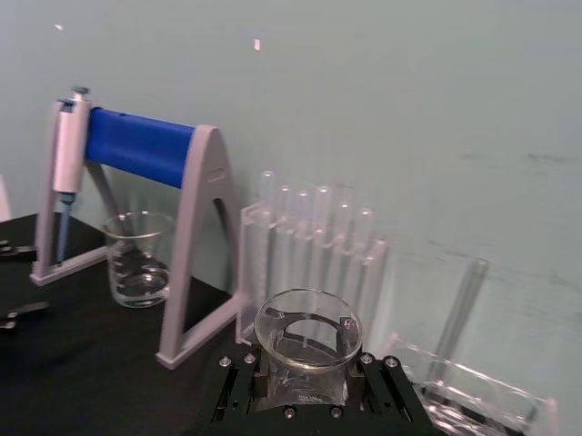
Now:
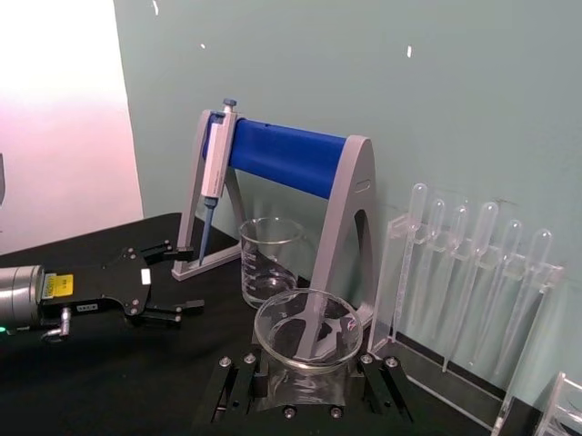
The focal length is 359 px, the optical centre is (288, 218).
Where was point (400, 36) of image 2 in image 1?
[248, 31]
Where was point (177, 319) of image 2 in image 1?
[10, 325]
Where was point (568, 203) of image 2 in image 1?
[389, 185]
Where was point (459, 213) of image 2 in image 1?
[301, 198]
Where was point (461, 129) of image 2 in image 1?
[305, 120]
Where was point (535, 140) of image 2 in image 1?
[361, 130]
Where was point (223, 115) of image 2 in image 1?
[72, 104]
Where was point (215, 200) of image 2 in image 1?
[72, 195]
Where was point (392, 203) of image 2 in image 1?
[254, 192]
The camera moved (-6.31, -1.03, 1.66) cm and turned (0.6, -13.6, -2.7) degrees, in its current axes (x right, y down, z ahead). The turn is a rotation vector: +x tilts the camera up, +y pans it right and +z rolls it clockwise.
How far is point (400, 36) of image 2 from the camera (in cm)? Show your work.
In image 1: (248, 31)
Lens distortion: small
Without the rotation = (248, 31) rotated by (-0.6, 13.6, 2.7) degrees = (342, 35)
Parallax in x = 342 - 400 = -58 px
Pixels from centre = 342 - 288 = 54 px
Depth = (focal length · move right - pixels from centre · move ahead) / parallax = (359 · (-6.31) - 54 · 1.66) / (-58) = (-2265.29 - 89.64) / (-58) = -2354.93 / (-58) = 40.6 cm
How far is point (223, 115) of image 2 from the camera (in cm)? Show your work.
In image 1: (72, 104)
Lens distortion: small
Without the rotation = (72, 104) rotated by (-0.6, 13.6, 2.7) degrees = (180, 112)
Parallax in x = 180 - 223 = -43 px
Pixels from centre = 180 - 288 = -108 px
Depth = (focal length · move right - pixels from centre · move ahead) / parallax = (359 · (-6.31) - (-108) · 1.66) / (-43) = (-2265.29 - (-179.28)) / (-43) = -2086.01 / (-43) = 48.5 cm
